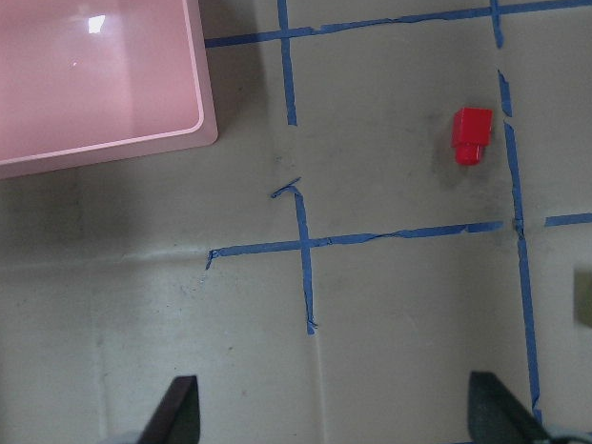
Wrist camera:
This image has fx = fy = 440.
Operator: What's the depth to pixel (399,98)? Measure in inches.
Robot: Depth: 19.5 inches.
Operator: How much distance separates the camera from pixel (190,170)? Measure in inches.
Robot: Approximately 19.9 inches.
Operator: How far does the camera sit from pixel (328,372)? Measure in inches.
Robot: The camera is 19.5 inches from pixel (328,372).
